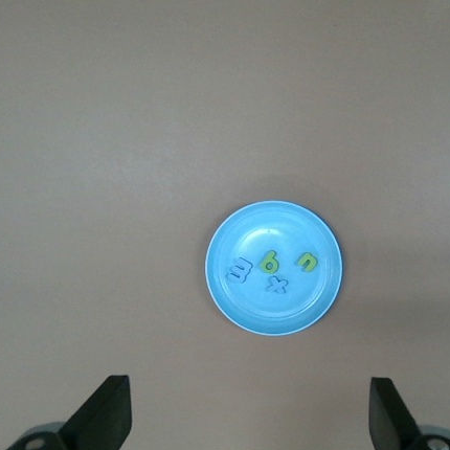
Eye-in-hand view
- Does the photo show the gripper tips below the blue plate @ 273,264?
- Yes.
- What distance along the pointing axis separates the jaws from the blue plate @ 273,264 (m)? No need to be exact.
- About 0.45 meters.
